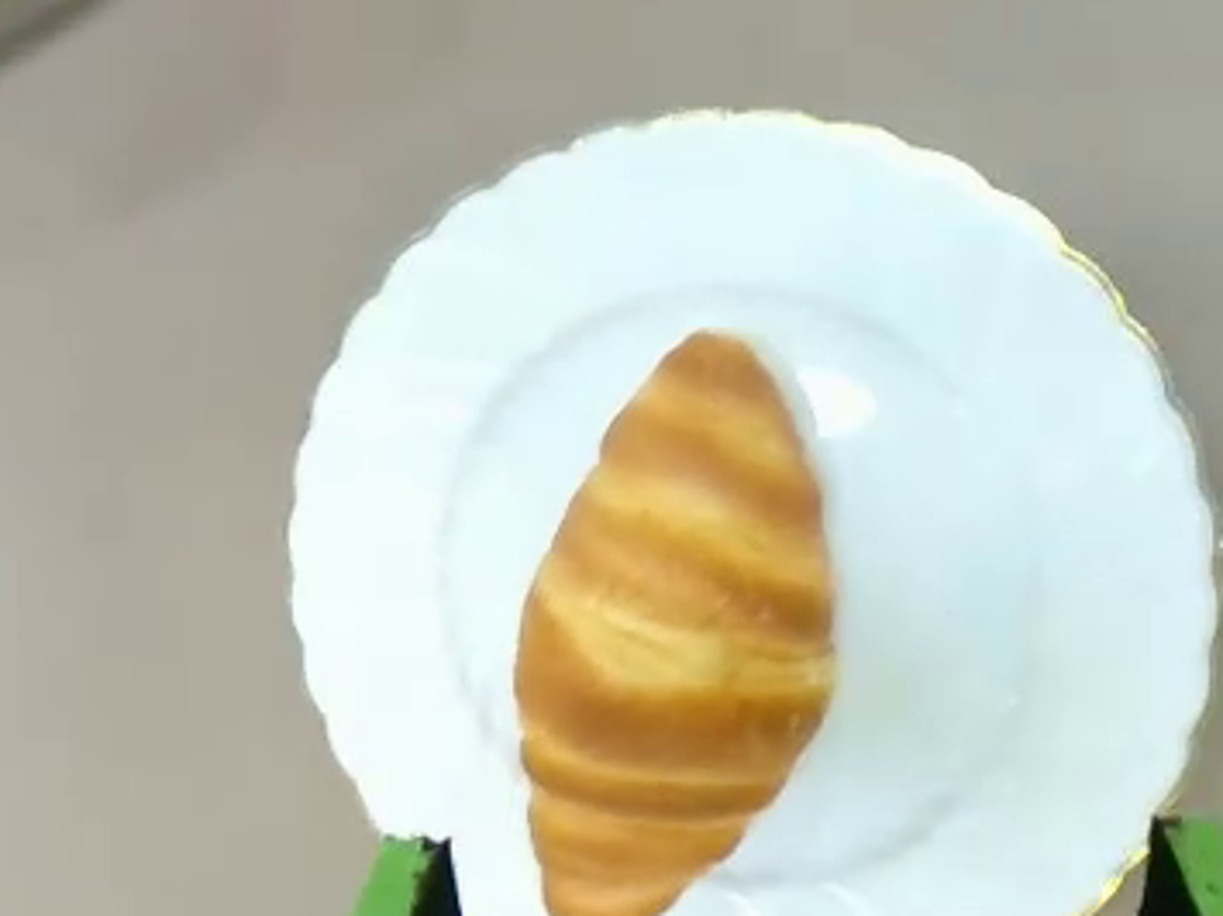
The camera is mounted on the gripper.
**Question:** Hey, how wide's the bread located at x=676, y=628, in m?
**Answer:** about 0.07 m

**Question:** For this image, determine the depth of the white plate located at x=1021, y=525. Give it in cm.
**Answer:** about 27 cm

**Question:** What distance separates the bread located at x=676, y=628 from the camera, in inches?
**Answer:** about 10 in

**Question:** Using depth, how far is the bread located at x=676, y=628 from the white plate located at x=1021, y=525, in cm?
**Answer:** about 8 cm

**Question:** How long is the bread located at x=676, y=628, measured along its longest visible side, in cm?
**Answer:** about 13 cm

